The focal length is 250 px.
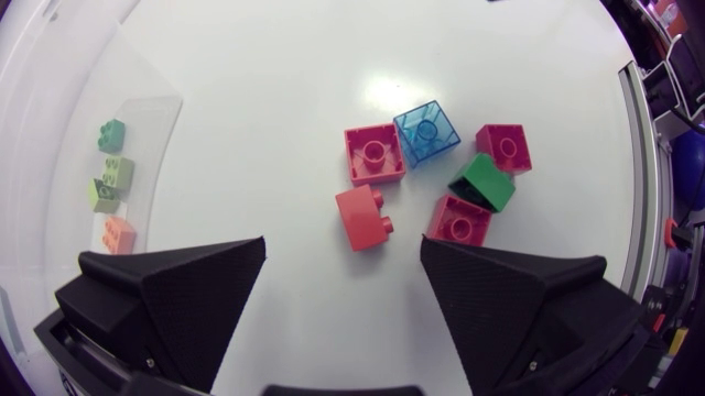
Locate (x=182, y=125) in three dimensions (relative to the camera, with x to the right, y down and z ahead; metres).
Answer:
(-0.147, -0.049, 0.193)

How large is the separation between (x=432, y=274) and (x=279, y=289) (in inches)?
4.15

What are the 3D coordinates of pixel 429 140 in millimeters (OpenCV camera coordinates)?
(52, -24, 143)

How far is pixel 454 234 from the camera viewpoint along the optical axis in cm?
13.0

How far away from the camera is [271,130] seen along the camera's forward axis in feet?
0.59

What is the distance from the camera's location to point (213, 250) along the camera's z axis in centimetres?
6.8

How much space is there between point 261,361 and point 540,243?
0.23 meters

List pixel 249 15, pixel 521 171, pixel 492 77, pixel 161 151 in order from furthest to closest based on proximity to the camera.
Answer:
1. pixel 249 15
2. pixel 161 151
3. pixel 492 77
4. pixel 521 171

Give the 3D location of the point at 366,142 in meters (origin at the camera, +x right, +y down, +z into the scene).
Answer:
(0.015, -0.023, 0.151)

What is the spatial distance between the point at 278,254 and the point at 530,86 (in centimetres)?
24.7

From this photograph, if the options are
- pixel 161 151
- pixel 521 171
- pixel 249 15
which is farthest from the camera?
pixel 249 15

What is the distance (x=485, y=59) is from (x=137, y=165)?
0.33 m

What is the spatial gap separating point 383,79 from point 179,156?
0.605ft

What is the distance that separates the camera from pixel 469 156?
0.516ft

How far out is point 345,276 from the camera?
152 mm

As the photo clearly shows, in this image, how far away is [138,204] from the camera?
18.2 centimetres

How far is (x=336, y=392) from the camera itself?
13.3 centimetres

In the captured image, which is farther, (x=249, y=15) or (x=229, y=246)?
(x=249, y=15)

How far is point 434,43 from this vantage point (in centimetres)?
17.9

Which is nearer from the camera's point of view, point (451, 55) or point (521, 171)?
point (521, 171)

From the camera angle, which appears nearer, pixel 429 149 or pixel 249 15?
pixel 429 149

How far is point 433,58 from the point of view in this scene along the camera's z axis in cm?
17.6

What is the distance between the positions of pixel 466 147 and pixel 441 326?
0.407ft
